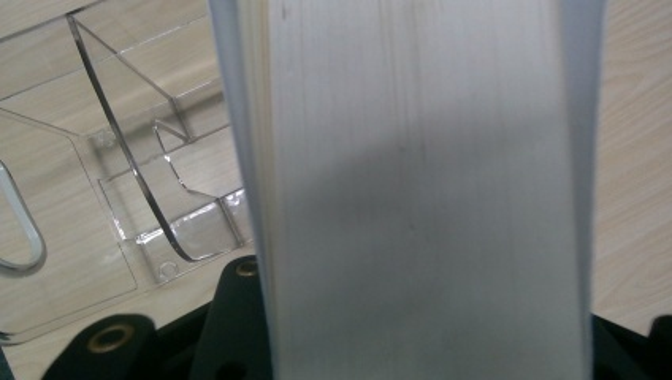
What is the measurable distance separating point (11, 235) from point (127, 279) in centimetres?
9.9

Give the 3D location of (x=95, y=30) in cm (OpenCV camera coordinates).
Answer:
(-13.3, -8.8, 18.9)

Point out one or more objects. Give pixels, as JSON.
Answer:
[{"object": "clear stand", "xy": [151, 197]}]

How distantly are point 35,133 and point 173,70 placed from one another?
0.127 m

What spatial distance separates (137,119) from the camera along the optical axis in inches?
11.69

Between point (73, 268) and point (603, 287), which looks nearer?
point (73, 268)

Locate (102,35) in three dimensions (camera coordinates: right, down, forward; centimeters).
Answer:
(-13.2, -8.7, 19.2)

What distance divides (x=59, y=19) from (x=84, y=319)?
0.768 ft

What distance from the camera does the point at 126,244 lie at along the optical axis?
0.290 metres

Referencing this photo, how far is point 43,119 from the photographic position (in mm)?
293

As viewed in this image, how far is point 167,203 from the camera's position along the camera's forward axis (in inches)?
11.53

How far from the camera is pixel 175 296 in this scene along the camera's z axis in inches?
11.41

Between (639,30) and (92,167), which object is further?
(639,30)

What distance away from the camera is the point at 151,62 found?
11.85 inches

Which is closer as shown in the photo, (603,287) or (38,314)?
(38,314)

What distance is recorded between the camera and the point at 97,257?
0.287 m

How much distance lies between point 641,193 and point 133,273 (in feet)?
1.514

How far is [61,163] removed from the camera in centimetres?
29.1
